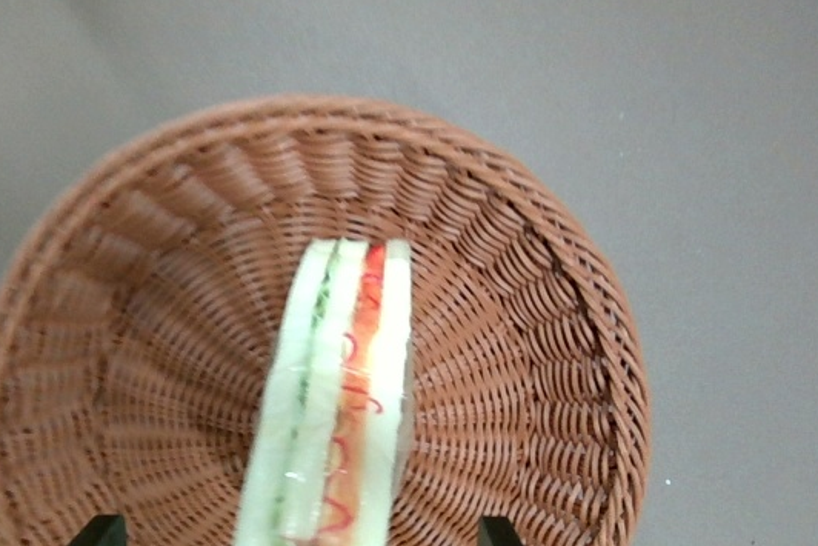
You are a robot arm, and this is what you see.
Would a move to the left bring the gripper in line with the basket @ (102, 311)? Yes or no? Yes.
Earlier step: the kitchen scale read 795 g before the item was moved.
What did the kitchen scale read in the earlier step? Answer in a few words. 795 g
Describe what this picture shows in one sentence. A sandwich, or a toy one, with green and red-orange fillings lies in a round brown woven basket on a grey surface, with the dark tips of a gripper at the bottom edge.
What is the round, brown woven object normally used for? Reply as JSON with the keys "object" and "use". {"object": "basket", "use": "holding or carrying items"}
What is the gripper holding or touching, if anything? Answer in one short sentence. The gripper does not appear to be holding or touching anything.
